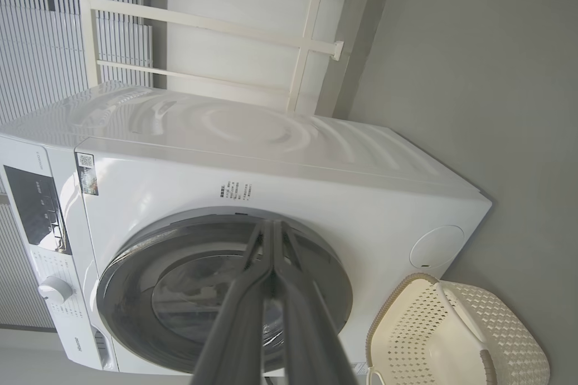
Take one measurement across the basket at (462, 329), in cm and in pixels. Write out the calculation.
Actual size ≈ 27.1 cm
Edges: (370, 329), (526, 329)
Size in the image = 526 − 370 = 156 px
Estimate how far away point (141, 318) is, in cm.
52.9
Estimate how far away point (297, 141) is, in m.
0.569
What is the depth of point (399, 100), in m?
0.815
